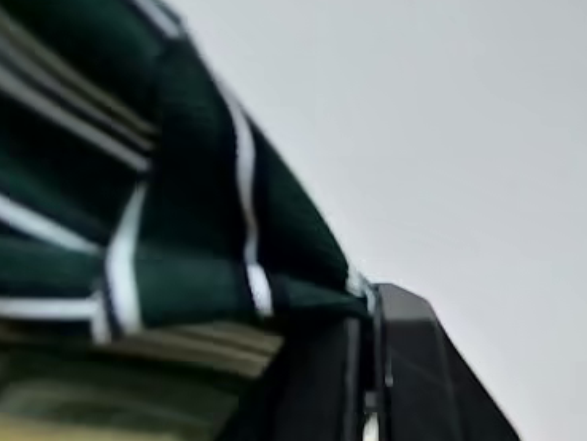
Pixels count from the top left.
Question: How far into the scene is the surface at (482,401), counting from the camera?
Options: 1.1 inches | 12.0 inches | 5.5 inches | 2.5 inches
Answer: 2.5 inches

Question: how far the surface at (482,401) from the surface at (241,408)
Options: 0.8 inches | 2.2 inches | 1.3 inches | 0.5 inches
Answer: 1.3 inches

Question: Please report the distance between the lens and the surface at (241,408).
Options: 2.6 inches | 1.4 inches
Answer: 2.6 inches

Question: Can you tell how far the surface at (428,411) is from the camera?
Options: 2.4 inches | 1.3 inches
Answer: 2.4 inches

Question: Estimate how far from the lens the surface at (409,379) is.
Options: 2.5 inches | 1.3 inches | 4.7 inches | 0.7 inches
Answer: 2.5 inches

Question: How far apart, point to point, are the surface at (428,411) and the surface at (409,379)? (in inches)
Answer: 0.2 inches

